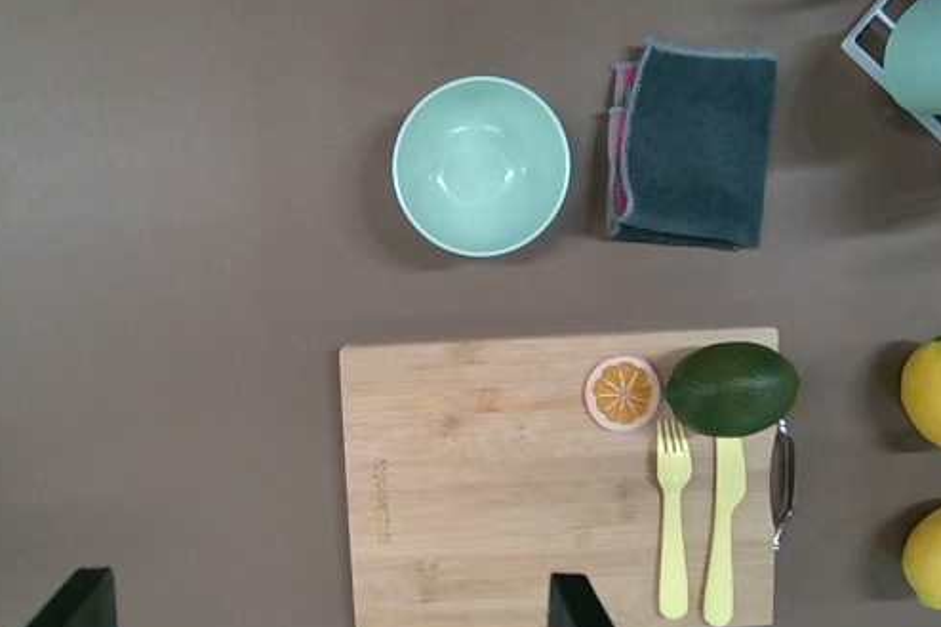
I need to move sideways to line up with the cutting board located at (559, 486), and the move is 0.146 metres right.
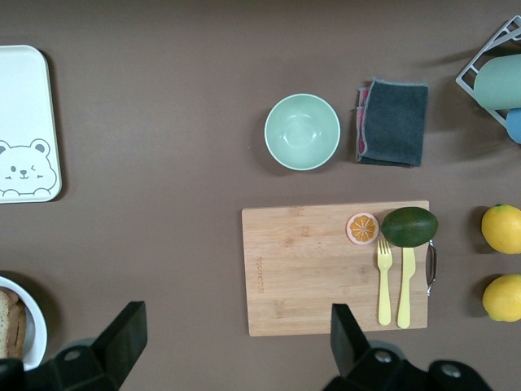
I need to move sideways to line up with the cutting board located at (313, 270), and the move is 0.107 metres right.
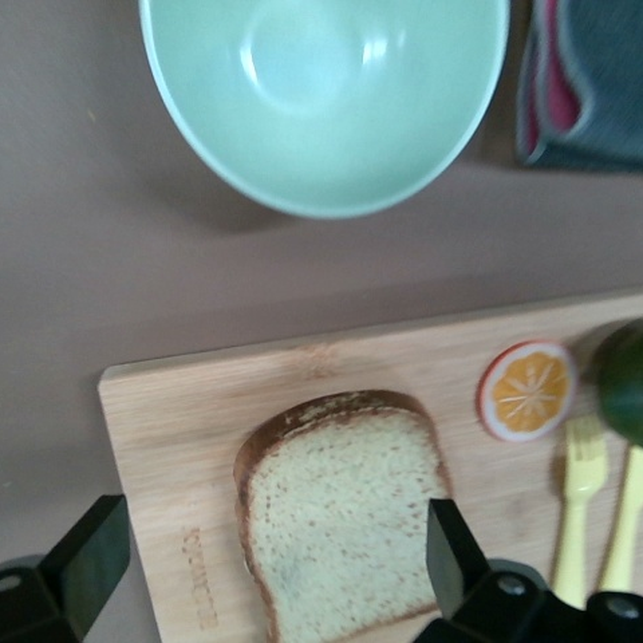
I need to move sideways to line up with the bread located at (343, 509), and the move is 0.025 metres right.
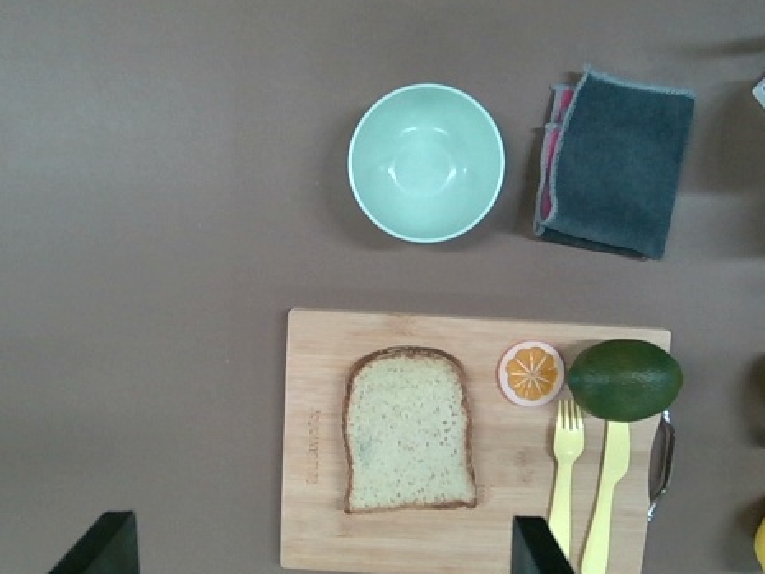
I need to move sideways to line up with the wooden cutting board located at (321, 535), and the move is 0.031 metres left.
